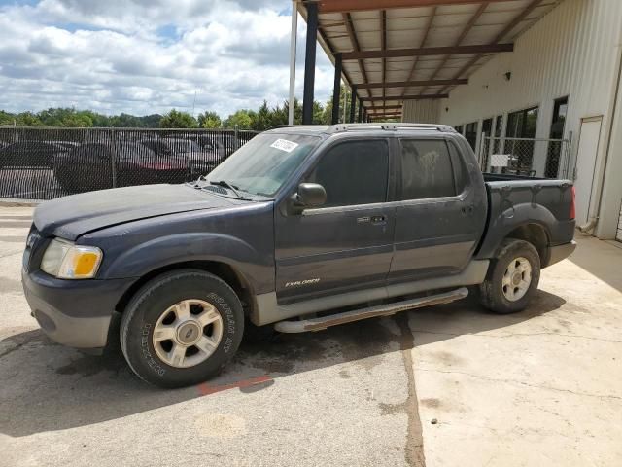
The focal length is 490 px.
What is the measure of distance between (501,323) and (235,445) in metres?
3.09

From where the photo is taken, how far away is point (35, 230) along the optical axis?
358 centimetres

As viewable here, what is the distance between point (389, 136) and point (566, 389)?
238 centimetres

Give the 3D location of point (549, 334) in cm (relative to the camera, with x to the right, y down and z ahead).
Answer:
(223, 94, 460)

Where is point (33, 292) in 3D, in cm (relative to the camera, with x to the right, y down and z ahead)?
(-184, 39, 326)

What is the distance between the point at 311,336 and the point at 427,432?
64.7 inches

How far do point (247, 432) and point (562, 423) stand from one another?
1995mm

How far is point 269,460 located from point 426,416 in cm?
108

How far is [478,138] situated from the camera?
20.0 metres

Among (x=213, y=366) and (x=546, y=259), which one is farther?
(x=546, y=259)

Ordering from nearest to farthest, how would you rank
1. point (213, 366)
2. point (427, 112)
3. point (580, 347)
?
point (213, 366) < point (580, 347) < point (427, 112)

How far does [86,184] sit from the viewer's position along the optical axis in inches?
536

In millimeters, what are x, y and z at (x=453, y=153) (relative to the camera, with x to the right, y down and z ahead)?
(1323, -745, 4566)

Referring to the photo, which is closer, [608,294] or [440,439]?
[440,439]

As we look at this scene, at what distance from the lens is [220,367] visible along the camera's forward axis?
3.57 meters

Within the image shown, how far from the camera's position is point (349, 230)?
12.8 feet

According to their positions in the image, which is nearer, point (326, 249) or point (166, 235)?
point (166, 235)

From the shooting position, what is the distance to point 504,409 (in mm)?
3293

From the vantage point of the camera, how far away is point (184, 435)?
2926mm

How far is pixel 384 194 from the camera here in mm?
4109

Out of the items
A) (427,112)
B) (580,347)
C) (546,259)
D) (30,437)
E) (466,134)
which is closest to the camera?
(30,437)

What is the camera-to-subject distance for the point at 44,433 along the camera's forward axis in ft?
9.53

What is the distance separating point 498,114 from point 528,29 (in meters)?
3.55
